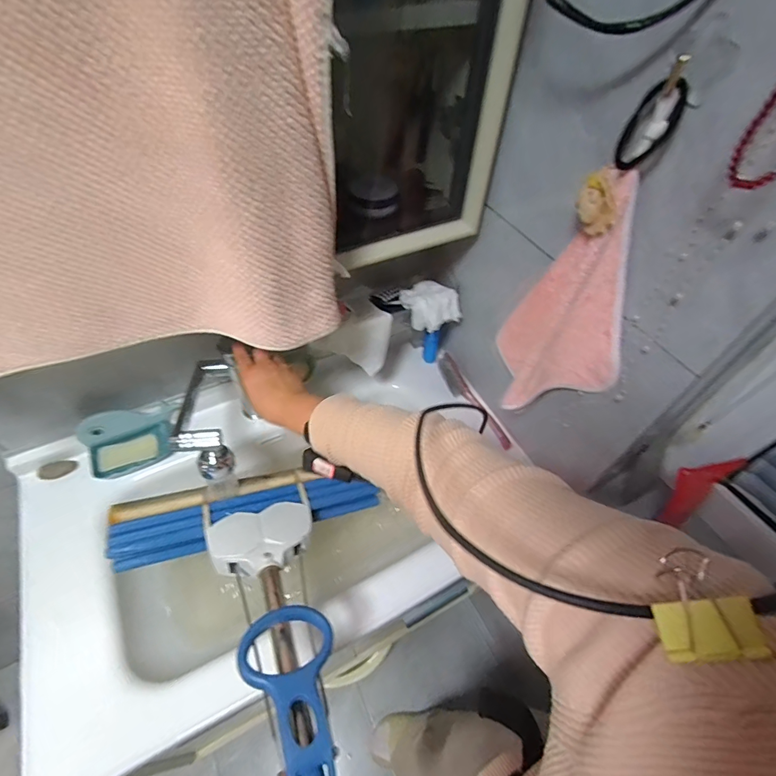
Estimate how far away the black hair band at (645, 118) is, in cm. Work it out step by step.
Edges: (683, 77), (621, 170)
True span ≈ 9.9 cm
Span in pixels = √((683 − 621)² + (170 − 77)²) = 112 px
Focal length ≈ 420 px
Depth = focal length × true span ÷ span in pixels = 420 × 9.9 ÷ 112 = 37.1 cm
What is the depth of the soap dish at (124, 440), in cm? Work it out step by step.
Edges: (77, 438), (170, 438)
True span ≈ 16.3 cm
Span in pixels = 170 − 77 = 93 px
Depth = focal length × true span ÷ span in pixels = 420 × 16.3 ÷ 93 = 73.6 cm
